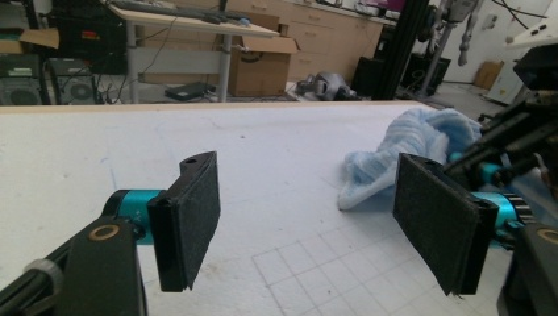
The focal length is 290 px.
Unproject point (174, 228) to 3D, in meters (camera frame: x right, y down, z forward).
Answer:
(-0.025, 0.017, 0.069)

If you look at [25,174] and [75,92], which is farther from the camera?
[75,92]

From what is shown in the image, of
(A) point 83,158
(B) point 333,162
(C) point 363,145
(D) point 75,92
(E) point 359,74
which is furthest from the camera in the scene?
(E) point 359,74

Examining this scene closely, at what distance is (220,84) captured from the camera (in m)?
2.021

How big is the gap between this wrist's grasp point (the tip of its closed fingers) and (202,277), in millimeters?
104

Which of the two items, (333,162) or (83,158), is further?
(333,162)

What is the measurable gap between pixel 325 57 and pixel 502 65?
2.865m

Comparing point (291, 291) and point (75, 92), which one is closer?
point (291, 291)

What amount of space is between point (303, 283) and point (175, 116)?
10.82 inches

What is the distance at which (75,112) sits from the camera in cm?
32.9

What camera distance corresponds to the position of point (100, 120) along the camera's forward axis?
32.4cm

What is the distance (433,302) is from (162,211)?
19.4cm

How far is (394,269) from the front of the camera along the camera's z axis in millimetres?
206

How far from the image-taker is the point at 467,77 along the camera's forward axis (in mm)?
4200

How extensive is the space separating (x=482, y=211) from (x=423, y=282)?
16.5 centimetres

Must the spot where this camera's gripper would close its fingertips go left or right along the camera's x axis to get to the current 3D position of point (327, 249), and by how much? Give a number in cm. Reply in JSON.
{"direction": "right", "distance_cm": 2.6}

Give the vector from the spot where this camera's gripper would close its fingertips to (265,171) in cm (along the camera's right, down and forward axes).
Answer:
(-2.4, 0.7, 17.8)

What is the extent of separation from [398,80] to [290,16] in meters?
1.513

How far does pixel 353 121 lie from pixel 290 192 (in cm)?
25.9

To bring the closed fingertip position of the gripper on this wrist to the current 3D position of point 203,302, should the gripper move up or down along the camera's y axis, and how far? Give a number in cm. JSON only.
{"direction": "down", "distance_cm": 7.3}

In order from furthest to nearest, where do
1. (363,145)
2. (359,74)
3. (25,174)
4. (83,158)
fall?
(359,74) → (363,145) → (83,158) → (25,174)

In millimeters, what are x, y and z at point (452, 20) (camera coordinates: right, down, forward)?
(1889, -1504, 3099)

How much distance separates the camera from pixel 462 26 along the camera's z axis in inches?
141.64

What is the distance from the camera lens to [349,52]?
10.296ft

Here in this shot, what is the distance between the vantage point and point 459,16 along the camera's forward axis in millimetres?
3068

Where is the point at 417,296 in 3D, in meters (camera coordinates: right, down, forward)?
(0.092, 0.092, 0.188)

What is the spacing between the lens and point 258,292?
0.170 meters
